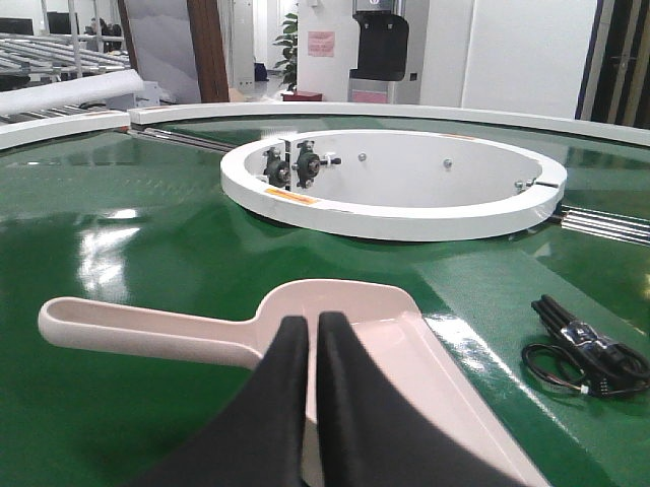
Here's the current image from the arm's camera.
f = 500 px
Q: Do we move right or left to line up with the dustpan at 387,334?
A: Right, that's it.
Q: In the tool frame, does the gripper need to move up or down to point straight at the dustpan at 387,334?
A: Move down.
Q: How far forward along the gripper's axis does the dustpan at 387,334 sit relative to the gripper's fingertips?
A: 26.7 cm ahead.
